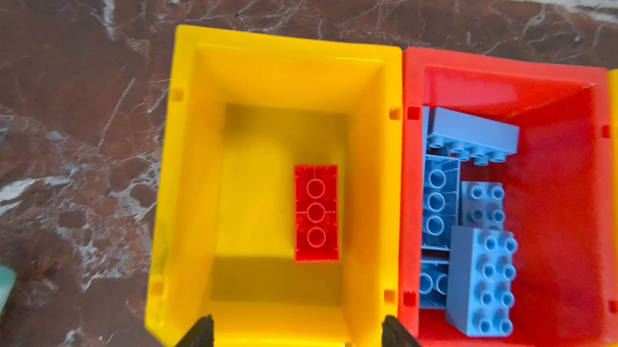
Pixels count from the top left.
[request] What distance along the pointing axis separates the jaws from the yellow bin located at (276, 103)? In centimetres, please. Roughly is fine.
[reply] ~14 centimetres
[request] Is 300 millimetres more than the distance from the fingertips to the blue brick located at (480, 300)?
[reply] yes
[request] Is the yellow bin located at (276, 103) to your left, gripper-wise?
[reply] yes
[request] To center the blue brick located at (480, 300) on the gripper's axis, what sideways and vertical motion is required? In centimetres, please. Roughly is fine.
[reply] 11 centimetres to the right / 4 centimetres down
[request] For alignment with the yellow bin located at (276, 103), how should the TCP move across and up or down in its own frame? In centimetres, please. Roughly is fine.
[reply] 2 centimetres to the left / 5 centimetres up
